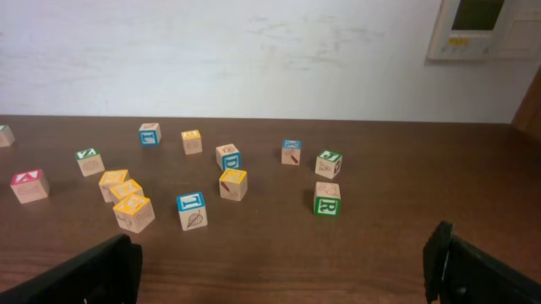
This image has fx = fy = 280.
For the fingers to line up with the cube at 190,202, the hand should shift 9.3cm to the left.
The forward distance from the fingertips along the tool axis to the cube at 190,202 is 19.8cm.
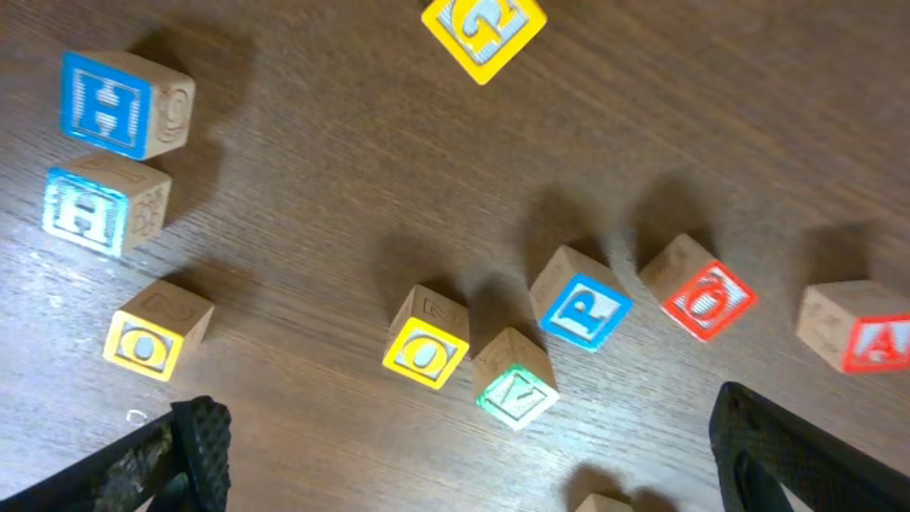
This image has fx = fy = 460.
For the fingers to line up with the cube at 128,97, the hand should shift 11.6cm to the left.
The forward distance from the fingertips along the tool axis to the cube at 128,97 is 10.1cm.
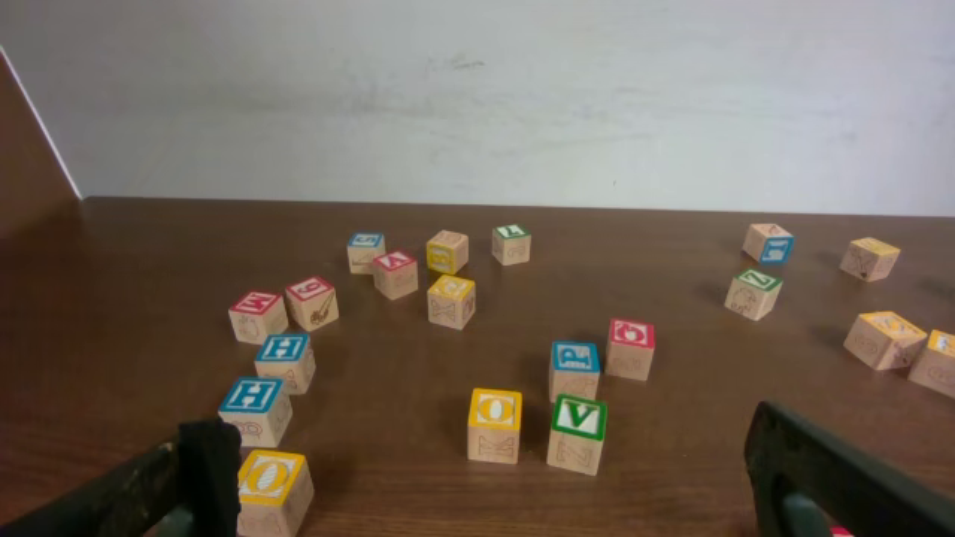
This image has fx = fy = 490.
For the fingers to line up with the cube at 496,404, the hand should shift 1.1cm to the right.
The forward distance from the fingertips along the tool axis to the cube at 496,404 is 15.4cm.
